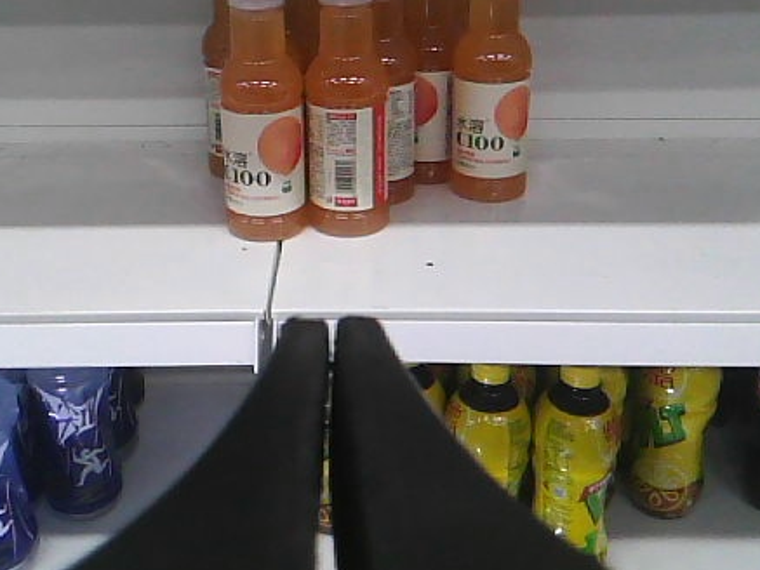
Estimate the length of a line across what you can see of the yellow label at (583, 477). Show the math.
Physical size: about 5.5 cm
Endpoints: (537, 475), (610, 479)
Size in pixels = sqrt((610 - 537)^2 + (479 - 475)^2) = 73 px
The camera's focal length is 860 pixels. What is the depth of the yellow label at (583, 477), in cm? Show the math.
Distance = focal length * physical size / size in pixels = 860 * 5.5 / 73 = 64.8 cm
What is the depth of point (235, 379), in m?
0.992
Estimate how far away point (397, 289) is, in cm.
59.3
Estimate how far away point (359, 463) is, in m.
0.082
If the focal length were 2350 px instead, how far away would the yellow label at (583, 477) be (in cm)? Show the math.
Distance = focal length * physical size / size in pixels = 2350 * 5.5 / 73 = 177.1 cm
